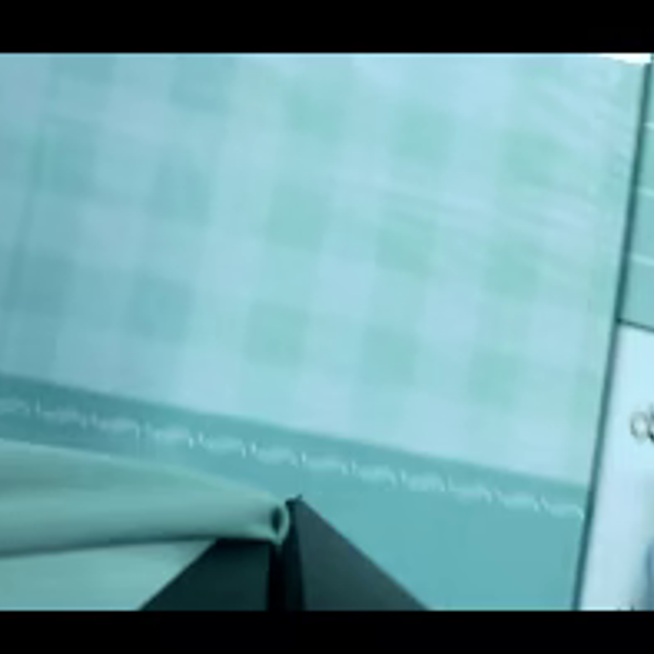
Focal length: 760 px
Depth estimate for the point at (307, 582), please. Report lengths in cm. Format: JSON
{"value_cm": 14.9}
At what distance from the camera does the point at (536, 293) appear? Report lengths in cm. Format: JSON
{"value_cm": 57.3}
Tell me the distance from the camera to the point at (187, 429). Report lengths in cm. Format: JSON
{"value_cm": 50.3}
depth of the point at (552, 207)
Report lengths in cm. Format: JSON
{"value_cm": 58.8}
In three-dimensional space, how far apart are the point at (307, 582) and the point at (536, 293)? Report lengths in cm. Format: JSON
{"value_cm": 45.8}
